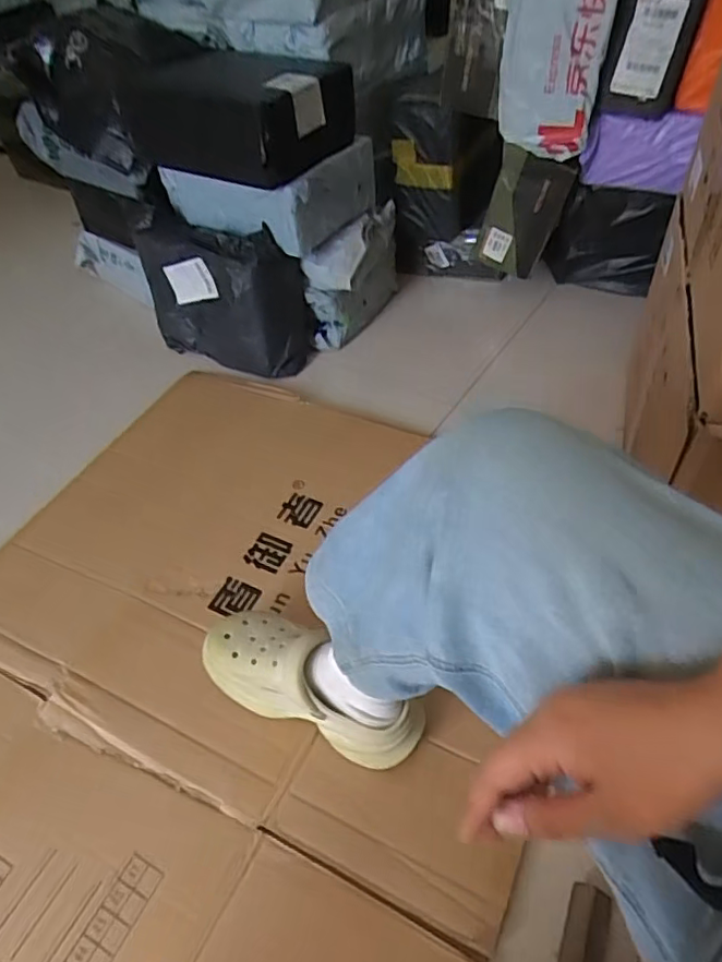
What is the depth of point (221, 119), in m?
1.052
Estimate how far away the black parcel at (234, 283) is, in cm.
125.0
